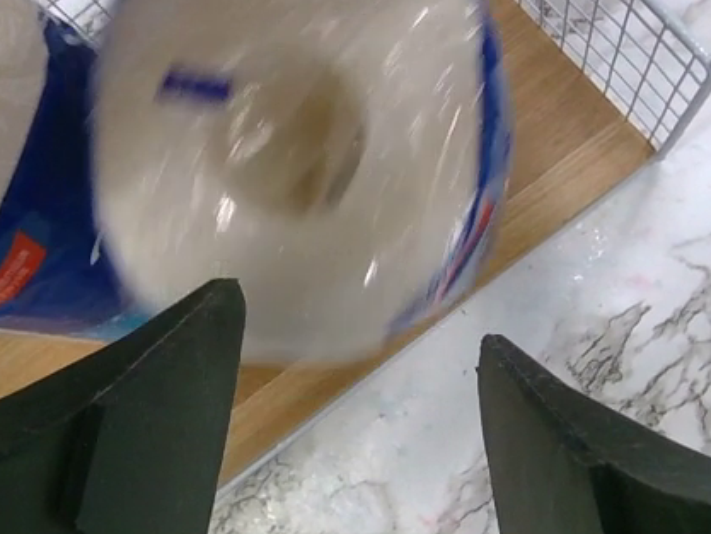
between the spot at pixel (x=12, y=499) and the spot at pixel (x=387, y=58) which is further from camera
the spot at pixel (x=387, y=58)
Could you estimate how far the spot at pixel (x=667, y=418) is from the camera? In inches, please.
9.7 inches
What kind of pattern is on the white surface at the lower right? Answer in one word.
Marbled
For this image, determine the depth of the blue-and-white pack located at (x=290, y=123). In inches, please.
6.3 inches
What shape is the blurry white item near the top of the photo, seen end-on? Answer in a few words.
Round, with a central hollow
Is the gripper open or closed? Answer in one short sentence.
The gripper is open.
